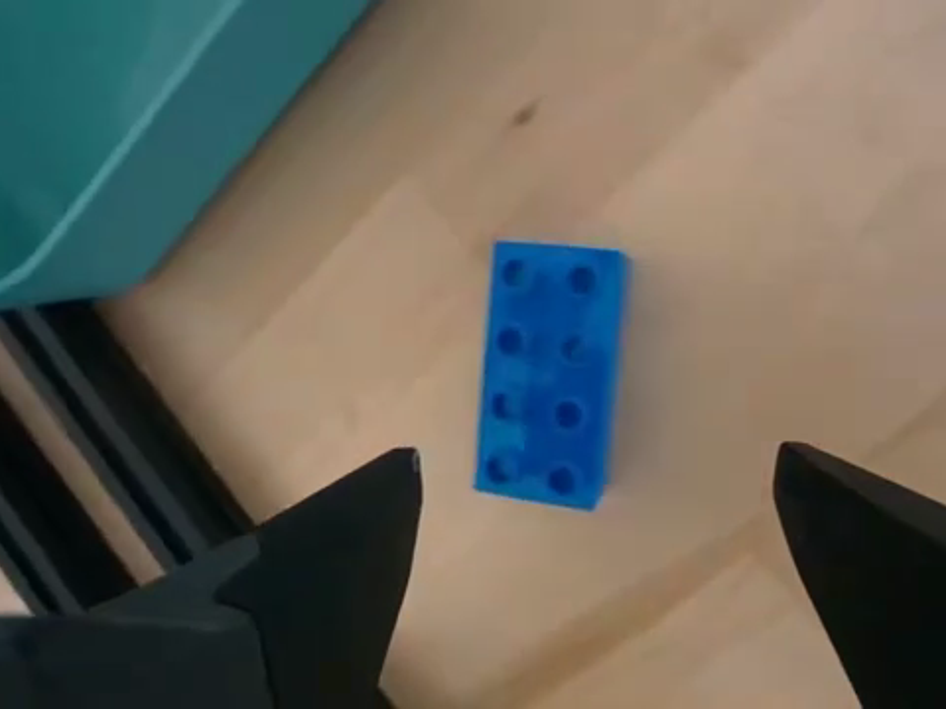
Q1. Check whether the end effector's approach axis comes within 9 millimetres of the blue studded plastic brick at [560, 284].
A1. No.

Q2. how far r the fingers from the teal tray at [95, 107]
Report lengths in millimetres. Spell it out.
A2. Two hundred eight millimetres.

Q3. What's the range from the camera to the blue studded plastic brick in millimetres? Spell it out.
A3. One hundred forty-eight millimetres.

